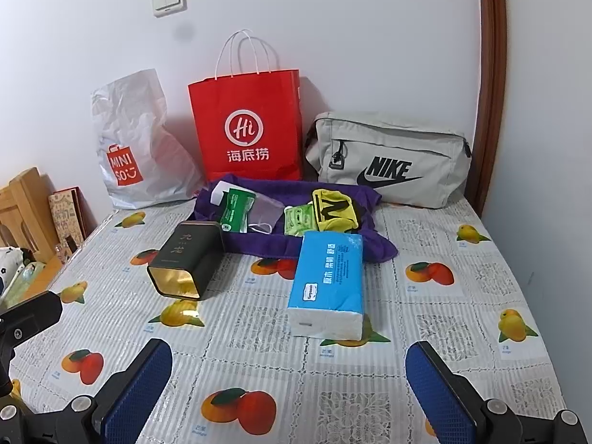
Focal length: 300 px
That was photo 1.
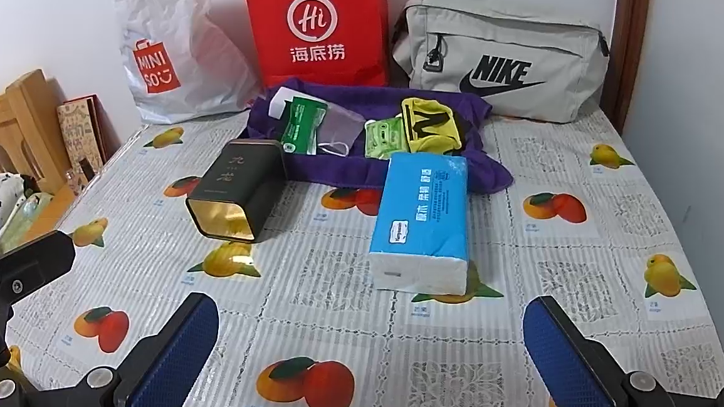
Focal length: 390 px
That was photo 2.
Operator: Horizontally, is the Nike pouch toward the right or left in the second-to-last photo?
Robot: right
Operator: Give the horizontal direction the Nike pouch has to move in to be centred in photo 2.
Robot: left
